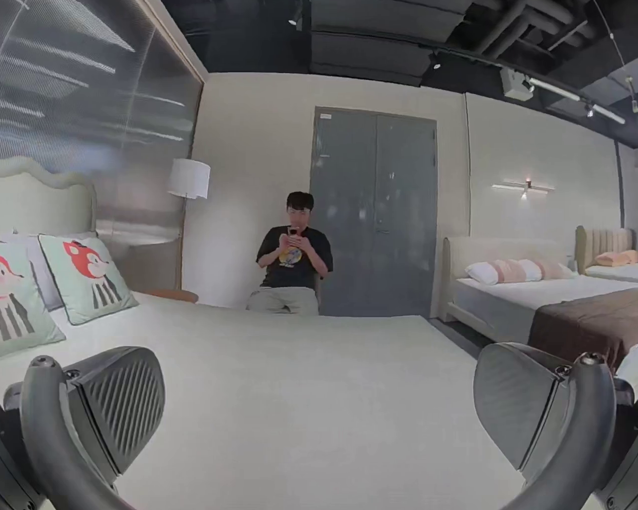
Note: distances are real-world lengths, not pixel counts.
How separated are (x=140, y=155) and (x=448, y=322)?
343.8 cm

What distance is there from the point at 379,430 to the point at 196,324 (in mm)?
863

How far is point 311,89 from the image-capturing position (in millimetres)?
2866

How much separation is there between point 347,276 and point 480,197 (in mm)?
1861

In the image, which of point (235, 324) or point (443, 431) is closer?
point (443, 431)

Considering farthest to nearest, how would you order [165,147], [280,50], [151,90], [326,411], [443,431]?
[280,50]
[165,147]
[151,90]
[326,411]
[443,431]

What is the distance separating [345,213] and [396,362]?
2.243 meters

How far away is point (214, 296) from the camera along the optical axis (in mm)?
2954

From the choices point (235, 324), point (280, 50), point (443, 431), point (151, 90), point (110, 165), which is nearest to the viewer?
point (443, 431)

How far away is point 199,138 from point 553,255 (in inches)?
181.38

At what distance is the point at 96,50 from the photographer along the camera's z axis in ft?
3.567

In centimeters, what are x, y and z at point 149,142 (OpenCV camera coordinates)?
(-148.5, -92.4, 204.1)

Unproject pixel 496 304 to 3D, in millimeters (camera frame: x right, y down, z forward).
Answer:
(1437, 452, 2018)

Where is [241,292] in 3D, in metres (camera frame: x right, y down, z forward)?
(-0.825, 0.418, 2.984)

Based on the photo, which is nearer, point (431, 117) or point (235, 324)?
point (235, 324)

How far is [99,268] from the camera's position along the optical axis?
40.90 inches

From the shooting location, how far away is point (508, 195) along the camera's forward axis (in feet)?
9.798

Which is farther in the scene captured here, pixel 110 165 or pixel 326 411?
pixel 110 165

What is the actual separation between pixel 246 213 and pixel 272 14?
2.655m

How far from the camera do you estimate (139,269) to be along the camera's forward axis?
6.863 ft

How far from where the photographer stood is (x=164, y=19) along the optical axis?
5.298 feet

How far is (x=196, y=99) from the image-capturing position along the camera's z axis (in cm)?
276.3

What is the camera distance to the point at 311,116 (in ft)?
9.471
